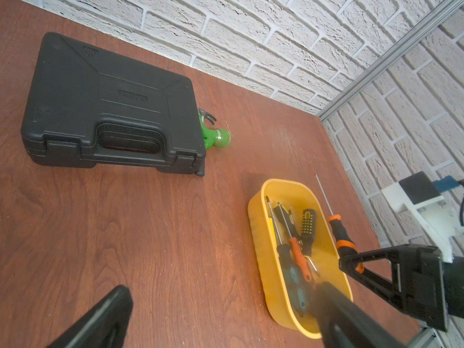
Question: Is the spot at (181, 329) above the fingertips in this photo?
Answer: No.

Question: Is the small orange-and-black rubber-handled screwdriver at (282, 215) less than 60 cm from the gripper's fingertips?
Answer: Yes.

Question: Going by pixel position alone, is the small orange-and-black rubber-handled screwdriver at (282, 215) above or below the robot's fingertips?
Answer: In the picture, the small orange-and-black rubber-handled screwdriver at (282, 215) is above the robot's fingertips.

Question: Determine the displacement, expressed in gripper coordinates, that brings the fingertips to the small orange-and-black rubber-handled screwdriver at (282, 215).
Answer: You'd move 0.123 m to the right, 0.165 m down and 0.278 m forward.

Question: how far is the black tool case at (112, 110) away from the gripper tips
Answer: It's 0.281 m.

